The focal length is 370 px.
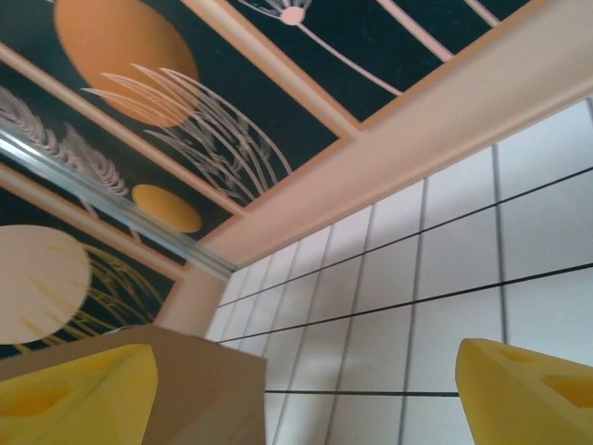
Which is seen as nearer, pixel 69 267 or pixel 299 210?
pixel 299 210

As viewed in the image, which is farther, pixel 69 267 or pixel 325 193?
pixel 69 267

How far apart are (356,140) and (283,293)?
30.6 centimetres

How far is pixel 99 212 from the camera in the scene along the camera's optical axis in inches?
35.15

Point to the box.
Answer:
(199, 384)

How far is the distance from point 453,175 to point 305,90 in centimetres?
23.2

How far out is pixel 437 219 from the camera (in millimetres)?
458

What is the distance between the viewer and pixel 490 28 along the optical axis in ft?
1.258

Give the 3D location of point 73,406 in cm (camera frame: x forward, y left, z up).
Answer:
(6.3, 3.9, -3.1)

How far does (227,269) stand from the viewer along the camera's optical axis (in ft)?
3.350

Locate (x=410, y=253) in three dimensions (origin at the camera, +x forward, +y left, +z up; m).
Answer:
(0.463, -0.145, -0.034)

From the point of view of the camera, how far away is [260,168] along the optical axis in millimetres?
668

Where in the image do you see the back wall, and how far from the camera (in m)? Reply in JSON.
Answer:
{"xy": [445, 120], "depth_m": 0.483}

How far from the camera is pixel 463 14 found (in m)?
0.380

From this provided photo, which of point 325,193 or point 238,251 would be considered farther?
point 238,251

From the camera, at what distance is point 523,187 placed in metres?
0.381

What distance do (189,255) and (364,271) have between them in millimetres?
600

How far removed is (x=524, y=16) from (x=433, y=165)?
0.207 metres

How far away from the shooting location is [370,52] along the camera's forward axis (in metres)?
0.441
